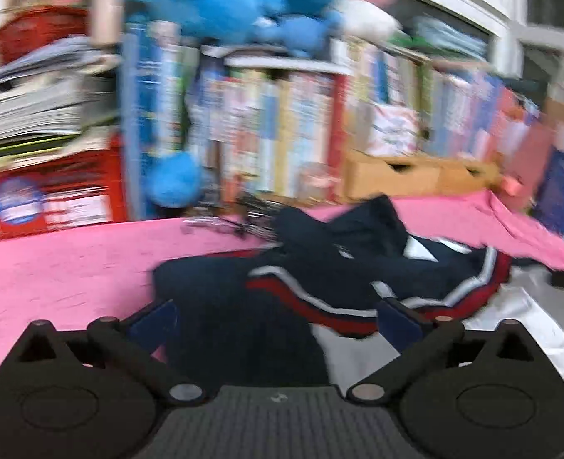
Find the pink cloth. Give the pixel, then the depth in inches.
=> 51,273, 11.7 inches
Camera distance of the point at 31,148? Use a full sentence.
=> Along the camera's viewing axis, the point at 31,148 is 10.3 inches out.
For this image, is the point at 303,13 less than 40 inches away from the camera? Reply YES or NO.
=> YES
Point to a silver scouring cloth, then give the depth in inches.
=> I can't see the silver scouring cloth here.
